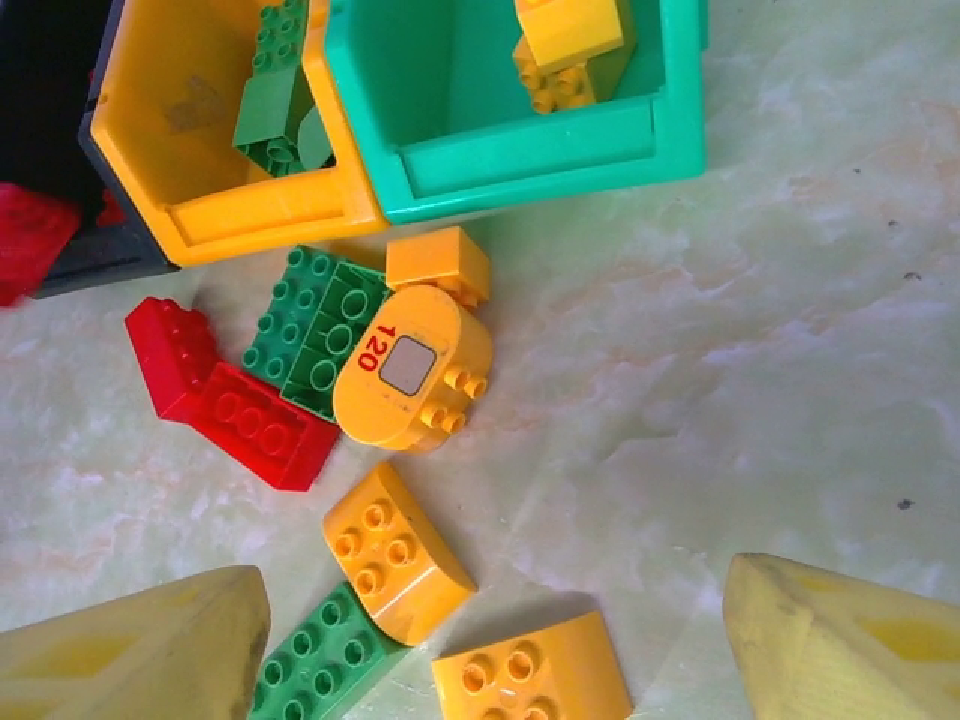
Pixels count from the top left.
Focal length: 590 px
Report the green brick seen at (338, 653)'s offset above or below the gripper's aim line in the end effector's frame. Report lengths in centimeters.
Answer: Down by 11.0 centimeters.
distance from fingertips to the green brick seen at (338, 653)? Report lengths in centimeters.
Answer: About 14.3 centimeters.
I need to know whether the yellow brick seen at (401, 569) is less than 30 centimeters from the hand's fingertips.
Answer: Yes.
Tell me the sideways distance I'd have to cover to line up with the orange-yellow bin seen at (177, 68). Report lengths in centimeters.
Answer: Left by 15.0 centimeters.
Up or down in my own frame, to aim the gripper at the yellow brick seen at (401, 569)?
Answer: Down.
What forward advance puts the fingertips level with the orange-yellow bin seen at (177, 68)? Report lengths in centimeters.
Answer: About 24.3 centimeters.
